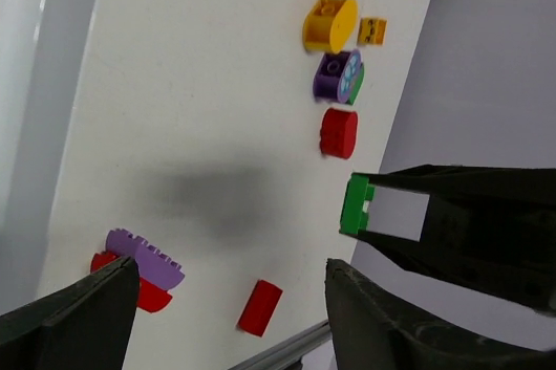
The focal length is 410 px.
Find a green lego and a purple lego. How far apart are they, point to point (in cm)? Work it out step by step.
Green lego: pixel (354, 219), depth ≈ 24.5 cm
Purple lego: pixel (163, 271), depth ≈ 30.5 cm
Gap in the image plane ≈ 13.1 cm
Depth gap = 30.5 - 24.5 = 6.0 cm
Distance = sqrt(gap in the image plane^2 + depth gap^2) = sqrt(13.1^2 + 6.0^2) = 14.4 cm
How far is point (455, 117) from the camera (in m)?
0.753
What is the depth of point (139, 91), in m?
0.275
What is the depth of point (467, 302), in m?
0.746
